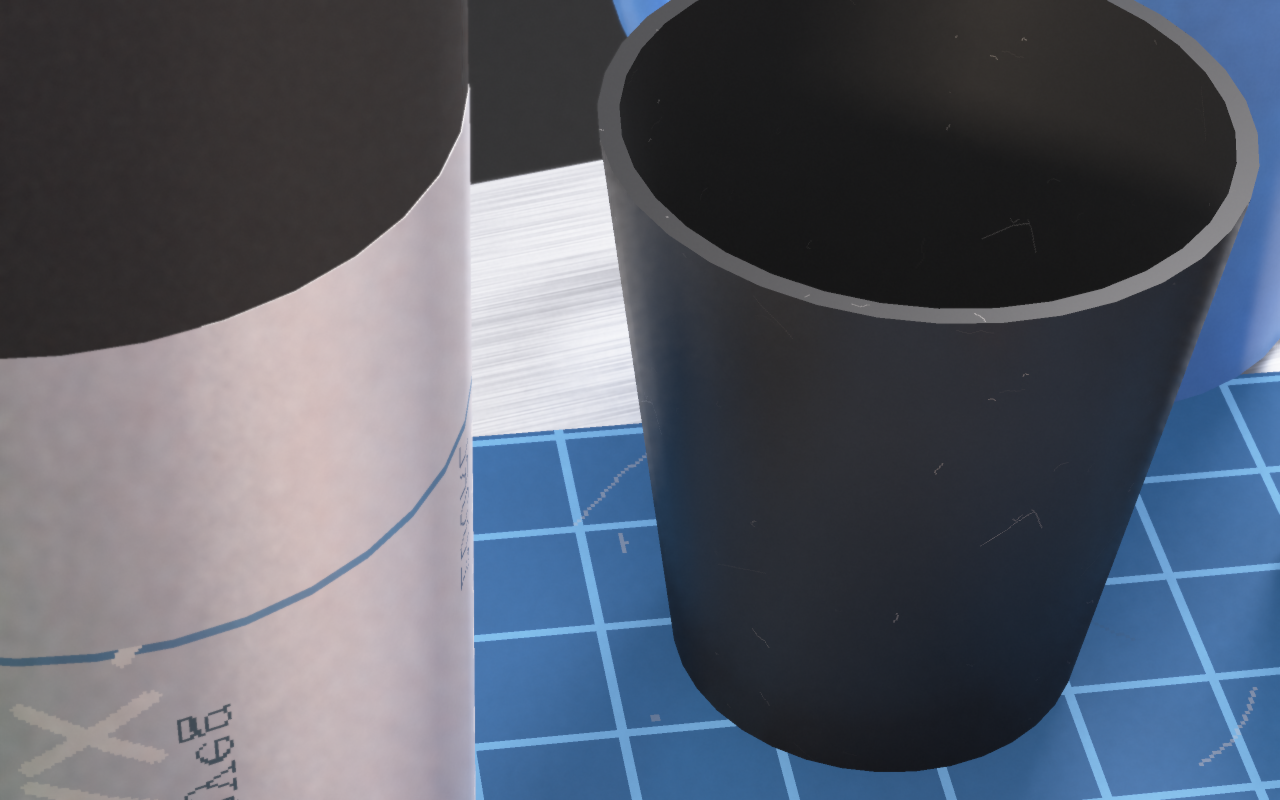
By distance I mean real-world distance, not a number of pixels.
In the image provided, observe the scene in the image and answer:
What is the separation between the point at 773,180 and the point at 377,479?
0.538ft

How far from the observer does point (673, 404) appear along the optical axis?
424mm

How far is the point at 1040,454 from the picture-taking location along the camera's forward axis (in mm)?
408

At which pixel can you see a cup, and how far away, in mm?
(903, 444), 403 mm

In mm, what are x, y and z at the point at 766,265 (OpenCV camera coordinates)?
(19, -21, 473)

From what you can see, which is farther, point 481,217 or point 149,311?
point 481,217

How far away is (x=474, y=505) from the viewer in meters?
0.499

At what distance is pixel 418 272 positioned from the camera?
1.003 feet

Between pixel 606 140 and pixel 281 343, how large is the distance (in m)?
0.129

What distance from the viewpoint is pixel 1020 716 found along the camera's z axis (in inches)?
18.00

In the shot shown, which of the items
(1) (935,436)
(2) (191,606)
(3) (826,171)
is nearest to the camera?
(2) (191,606)

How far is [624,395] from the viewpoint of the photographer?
522 millimetres

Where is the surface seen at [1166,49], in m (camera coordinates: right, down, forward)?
(0.074, -0.050, 0.438)

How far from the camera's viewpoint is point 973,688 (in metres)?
0.444

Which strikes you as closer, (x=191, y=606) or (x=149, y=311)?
(x=149, y=311)

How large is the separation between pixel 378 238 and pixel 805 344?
10.8 cm

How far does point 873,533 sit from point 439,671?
3.56 inches

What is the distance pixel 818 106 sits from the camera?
462 mm
